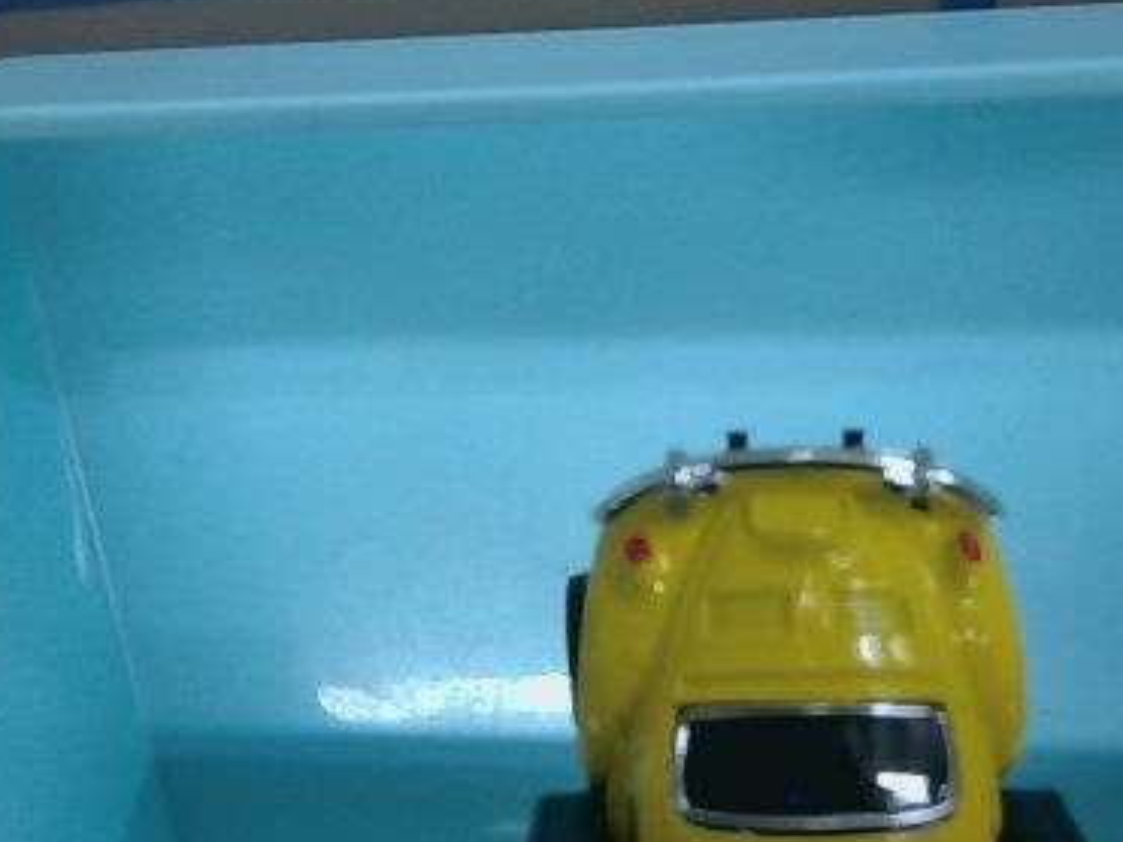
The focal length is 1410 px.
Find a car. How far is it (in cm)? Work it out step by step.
Position in the image: (791, 622)
Edges: (585, 763), (1015, 763)
Size in pixels = 1015 − 585 = 430 px
True size ≈ 4.4 cm
Distance = focal length × true size / size in pixels = 1410 × 4.4 / 430 = 14.4 cm
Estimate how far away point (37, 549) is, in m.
0.30
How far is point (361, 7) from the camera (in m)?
0.27
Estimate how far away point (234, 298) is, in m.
0.29
